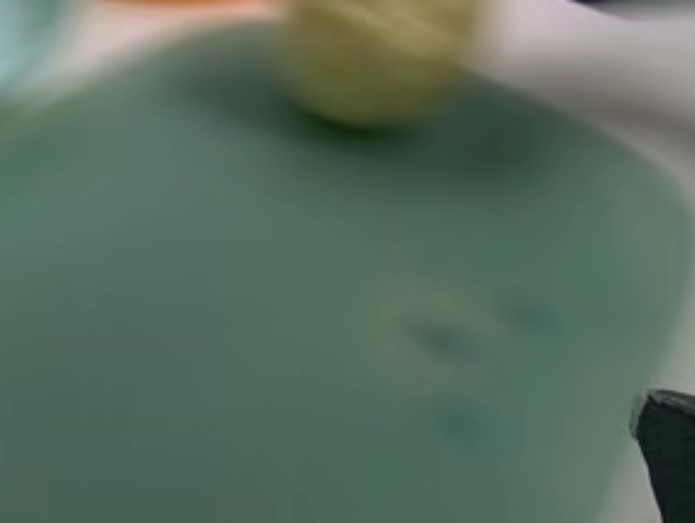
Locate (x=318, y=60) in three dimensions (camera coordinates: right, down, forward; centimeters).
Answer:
(-1.0, -6.3, 31.3)

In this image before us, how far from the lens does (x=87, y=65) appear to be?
345 mm

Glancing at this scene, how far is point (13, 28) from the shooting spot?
344 mm

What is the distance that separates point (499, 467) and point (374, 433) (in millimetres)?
31

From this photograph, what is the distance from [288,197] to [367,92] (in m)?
0.044

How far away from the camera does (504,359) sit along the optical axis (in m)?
0.266

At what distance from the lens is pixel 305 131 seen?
1.110 feet

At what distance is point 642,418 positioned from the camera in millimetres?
105

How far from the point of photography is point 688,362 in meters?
0.286

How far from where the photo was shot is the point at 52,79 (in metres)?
0.332

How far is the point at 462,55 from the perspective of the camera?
32.6cm

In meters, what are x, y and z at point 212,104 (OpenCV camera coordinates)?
(-0.047, -0.054, 0.339)

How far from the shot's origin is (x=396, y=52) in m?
0.310

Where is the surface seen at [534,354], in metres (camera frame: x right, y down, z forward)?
(0.049, 0.026, 0.271)
